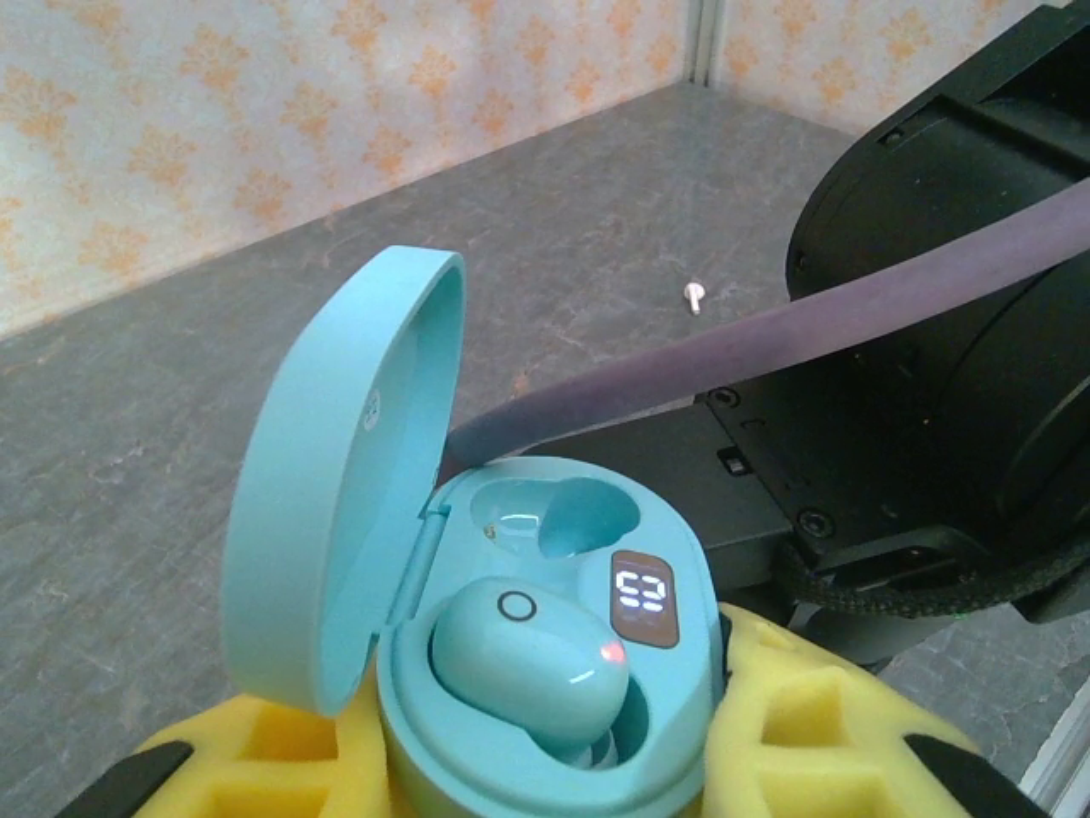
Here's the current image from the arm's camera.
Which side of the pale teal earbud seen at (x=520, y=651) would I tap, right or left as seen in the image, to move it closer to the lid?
right
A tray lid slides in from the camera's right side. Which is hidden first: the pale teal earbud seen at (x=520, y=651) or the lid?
the pale teal earbud
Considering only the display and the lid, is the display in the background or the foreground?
the background
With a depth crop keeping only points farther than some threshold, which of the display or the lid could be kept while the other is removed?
the display
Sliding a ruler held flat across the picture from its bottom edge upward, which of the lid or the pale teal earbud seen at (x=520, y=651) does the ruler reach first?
the pale teal earbud
